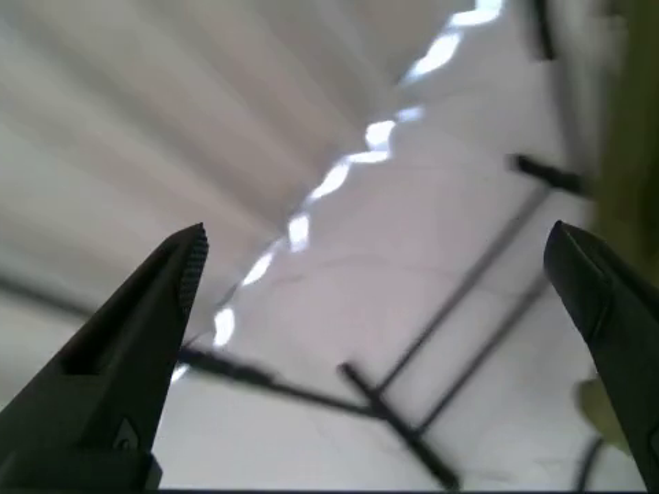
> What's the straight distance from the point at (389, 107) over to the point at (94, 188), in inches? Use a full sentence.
A string stretched from the point at (389, 107) to the point at (94, 188) would measure 36 inches.
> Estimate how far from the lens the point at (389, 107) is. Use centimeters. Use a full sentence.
The z-distance from the camera to the point at (389, 107) is 146 centimeters.
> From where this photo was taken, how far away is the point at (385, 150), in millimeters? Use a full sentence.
The estimated depth of the point at (385, 150) from the camera is 1473 millimeters.
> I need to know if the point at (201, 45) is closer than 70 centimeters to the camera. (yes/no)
no
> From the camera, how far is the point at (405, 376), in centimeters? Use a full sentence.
The distance between the lens and the point at (405, 376) is 109 centimeters.
